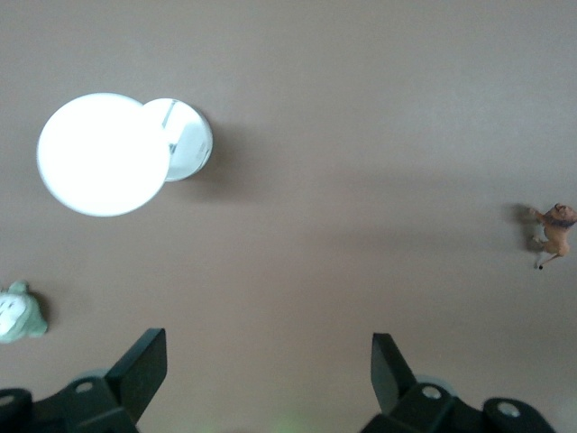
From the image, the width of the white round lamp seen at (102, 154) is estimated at 113mm.
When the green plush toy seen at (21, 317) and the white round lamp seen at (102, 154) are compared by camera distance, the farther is the green plush toy.
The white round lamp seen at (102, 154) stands 237mm high.
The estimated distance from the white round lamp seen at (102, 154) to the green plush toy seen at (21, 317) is 398mm.
